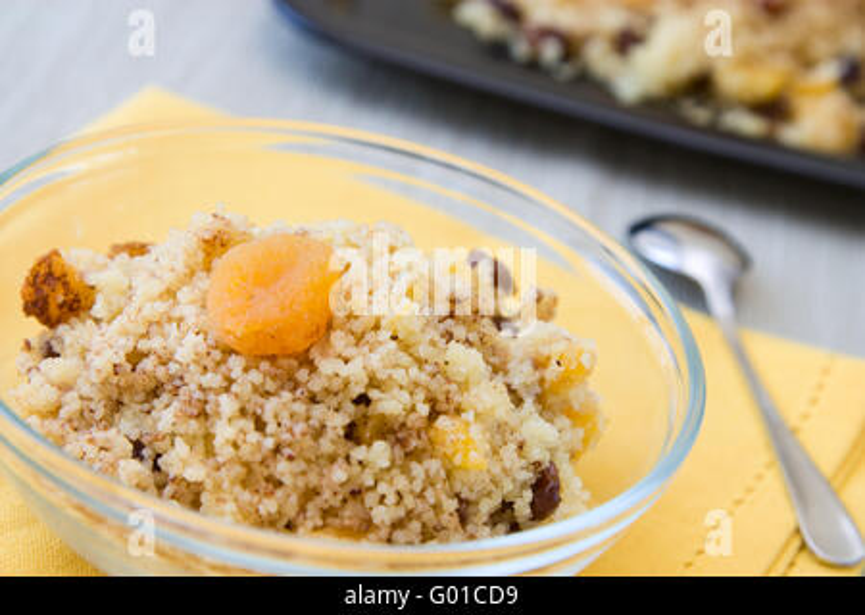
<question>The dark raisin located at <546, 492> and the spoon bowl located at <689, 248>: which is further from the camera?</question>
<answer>The spoon bowl is further away.</answer>
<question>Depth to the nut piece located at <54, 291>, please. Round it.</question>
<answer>About 36 centimeters.</answer>
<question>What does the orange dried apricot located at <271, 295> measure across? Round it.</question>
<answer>Approximately 3 centimeters.</answer>
